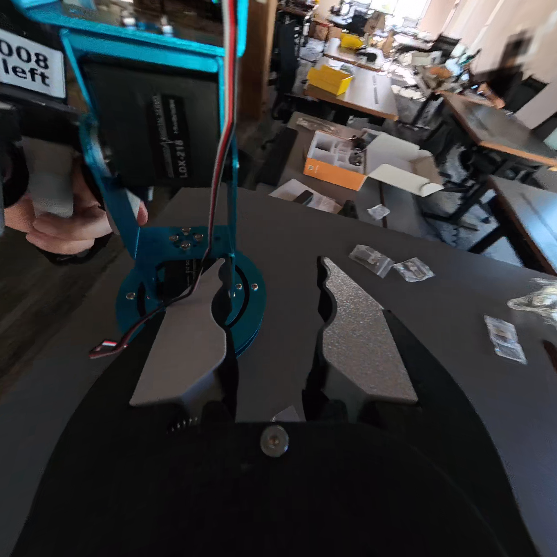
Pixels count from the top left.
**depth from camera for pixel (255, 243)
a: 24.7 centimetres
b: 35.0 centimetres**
b

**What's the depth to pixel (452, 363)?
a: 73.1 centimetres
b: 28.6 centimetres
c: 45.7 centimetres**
b

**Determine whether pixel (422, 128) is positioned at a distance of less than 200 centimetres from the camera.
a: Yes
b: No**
b

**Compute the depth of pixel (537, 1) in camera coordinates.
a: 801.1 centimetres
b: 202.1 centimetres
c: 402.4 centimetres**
c

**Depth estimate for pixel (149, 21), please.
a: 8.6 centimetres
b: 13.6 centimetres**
a

